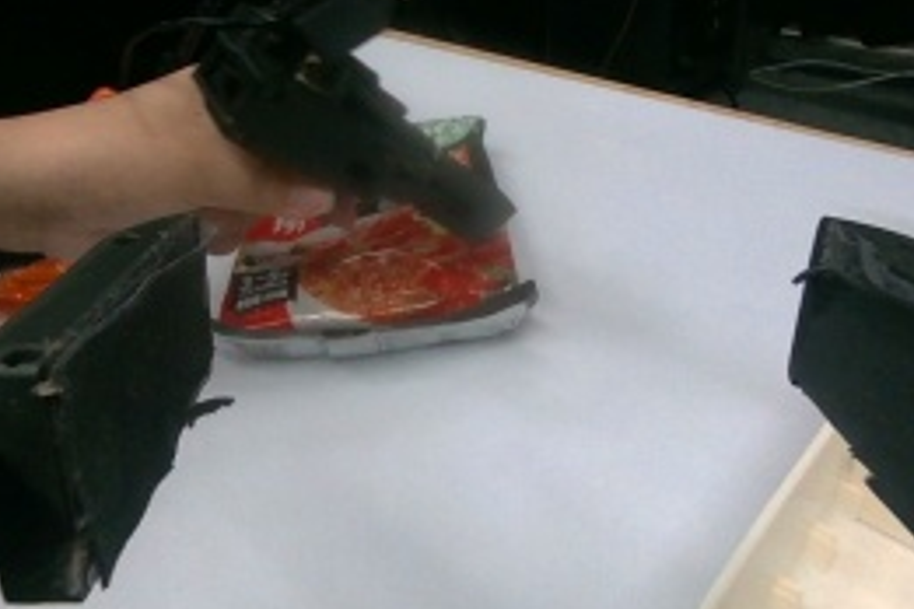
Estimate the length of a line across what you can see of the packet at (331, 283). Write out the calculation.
Actual size ≈ 13.5 cm
Edge pixels: (225, 297), (514, 261)
Size in pixels = √((514 - 225)² + (297 - 261)²) = 291 px
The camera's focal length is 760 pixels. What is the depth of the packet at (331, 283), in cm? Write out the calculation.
Distance = focal length · actual size / size in pixels = 760 · 13.5 / 291 = 35.3 cm
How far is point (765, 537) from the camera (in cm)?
21.0
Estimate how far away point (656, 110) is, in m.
0.543
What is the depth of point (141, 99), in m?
0.289
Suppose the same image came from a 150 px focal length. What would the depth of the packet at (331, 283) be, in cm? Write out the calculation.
Distance = focal length · actual size / size in pixels = 150 · 13.5 / 291 = 7.0 cm
